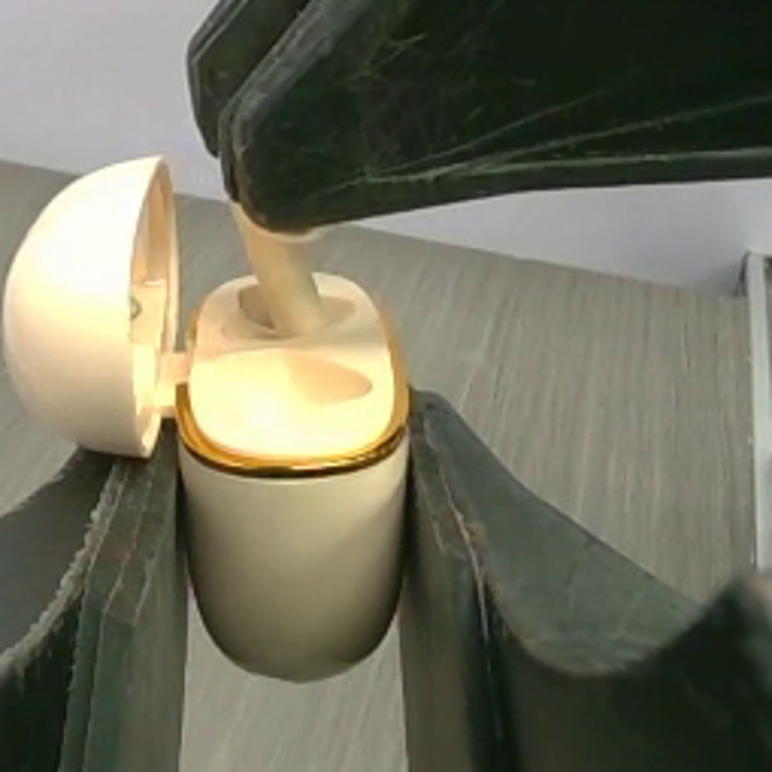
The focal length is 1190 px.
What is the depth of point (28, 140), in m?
0.909
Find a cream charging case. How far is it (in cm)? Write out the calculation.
Location: (289, 419)
Edges: (67, 187), (396, 598)
Span in pixels = √((396 − 67)² + (598 − 187)²) = 526 px
Physical span ≈ 5.1 cm
Distance = focal length × physical span / span in pixels = 1190 × 5.1 / 526 = 11.5 cm
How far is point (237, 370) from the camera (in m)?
0.118
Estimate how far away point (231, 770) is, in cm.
44.1
